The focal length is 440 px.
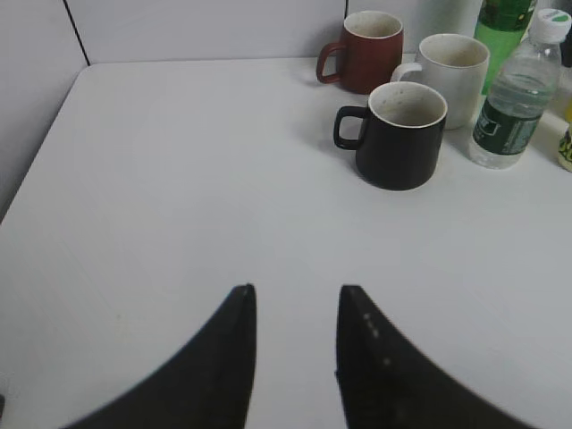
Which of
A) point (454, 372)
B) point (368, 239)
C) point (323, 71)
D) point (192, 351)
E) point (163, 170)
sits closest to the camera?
point (192, 351)

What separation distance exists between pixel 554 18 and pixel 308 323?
13.80 inches

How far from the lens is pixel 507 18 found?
0.531 metres

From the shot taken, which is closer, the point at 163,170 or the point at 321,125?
the point at 163,170

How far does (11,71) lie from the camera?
0.514 meters

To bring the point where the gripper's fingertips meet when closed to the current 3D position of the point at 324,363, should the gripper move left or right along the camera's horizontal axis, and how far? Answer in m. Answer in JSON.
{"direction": "right", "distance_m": 0.028}

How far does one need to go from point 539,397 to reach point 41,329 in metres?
0.399

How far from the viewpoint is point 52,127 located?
56.3cm

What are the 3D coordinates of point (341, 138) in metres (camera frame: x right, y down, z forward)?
(0.063, -0.068, 0.494)

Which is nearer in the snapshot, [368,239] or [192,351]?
[192,351]

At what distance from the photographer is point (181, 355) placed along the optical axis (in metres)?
0.082

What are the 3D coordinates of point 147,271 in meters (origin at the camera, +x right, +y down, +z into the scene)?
(-0.129, 0.067, 0.412)

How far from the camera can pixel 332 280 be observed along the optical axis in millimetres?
403

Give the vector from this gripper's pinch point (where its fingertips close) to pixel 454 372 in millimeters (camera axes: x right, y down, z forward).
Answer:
(128, 99, 225)

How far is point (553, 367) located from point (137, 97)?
56.0 cm

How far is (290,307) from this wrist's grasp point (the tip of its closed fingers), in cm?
27.1

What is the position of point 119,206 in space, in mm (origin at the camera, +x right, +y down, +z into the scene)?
(-177, 7, 469)

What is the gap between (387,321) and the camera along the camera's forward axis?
9.7 cm

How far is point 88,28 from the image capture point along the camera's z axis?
631mm

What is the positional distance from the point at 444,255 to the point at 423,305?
0.062 m

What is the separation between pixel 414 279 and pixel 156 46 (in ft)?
1.648

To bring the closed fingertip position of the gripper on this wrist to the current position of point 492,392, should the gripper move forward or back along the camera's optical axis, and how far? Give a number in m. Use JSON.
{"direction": "forward", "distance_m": 0.214}

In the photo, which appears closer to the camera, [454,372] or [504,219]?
[454,372]

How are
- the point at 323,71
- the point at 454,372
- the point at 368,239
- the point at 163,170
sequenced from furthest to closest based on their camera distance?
the point at 323,71 → the point at 163,170 → the point at 368,239 → the point at 454,372

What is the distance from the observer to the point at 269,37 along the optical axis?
663mm

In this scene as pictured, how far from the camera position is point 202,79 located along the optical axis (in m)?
0.642

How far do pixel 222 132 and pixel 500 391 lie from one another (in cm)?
39.9
